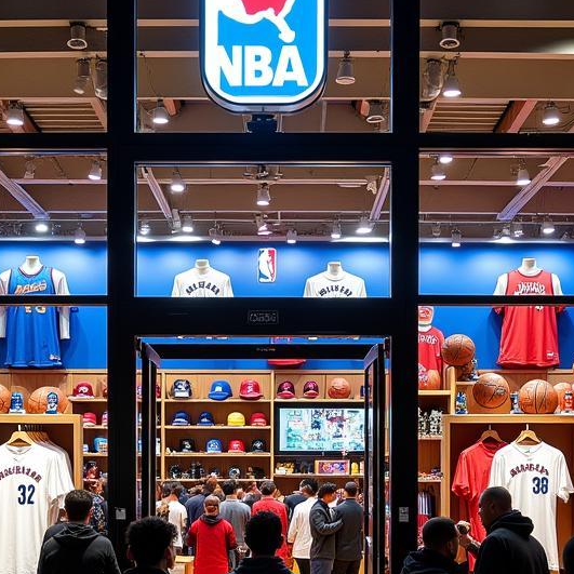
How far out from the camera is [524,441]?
9.63 metres

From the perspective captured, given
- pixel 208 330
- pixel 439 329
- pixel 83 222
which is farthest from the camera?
pixel 439 329

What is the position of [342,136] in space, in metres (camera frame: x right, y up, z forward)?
(0.34, 0.93, 6.91)

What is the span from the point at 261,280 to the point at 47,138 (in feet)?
8.56

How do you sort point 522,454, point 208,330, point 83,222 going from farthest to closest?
point 522,454 → point 83,222 → point 208,330

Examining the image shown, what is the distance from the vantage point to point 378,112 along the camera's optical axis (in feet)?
23.7

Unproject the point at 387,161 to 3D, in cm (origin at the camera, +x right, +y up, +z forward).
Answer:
(63, 78, 690)

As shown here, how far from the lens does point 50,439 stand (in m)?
8.34

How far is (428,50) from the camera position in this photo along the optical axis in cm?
802

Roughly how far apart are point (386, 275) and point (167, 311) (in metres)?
1.42

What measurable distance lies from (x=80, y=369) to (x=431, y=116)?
481 centimetres

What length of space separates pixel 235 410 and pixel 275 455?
85 centimetres

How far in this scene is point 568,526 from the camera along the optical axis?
9.75m

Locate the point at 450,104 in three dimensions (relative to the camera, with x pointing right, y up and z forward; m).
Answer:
(1.37, 1.53, 9.33)

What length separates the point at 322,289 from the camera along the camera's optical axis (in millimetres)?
8567

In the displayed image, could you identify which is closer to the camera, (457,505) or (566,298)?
(566,298)

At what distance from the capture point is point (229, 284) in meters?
7.50

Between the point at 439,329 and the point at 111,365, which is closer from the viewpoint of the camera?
the point at 111,365

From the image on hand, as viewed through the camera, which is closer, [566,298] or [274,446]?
[566,298]

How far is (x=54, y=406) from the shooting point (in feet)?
33.2

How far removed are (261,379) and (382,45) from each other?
337 inches

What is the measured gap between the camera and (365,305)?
22.5 feet

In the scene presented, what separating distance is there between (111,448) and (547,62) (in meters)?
4.61
